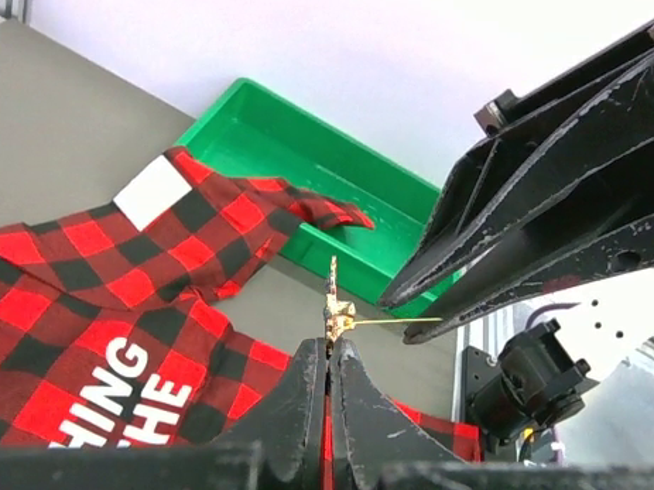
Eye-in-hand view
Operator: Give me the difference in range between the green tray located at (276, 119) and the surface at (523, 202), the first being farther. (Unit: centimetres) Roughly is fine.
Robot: 63 cm
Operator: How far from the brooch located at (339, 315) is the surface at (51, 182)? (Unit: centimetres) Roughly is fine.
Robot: 53 cm
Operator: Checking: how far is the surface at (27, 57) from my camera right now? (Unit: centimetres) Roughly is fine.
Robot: 70 cm
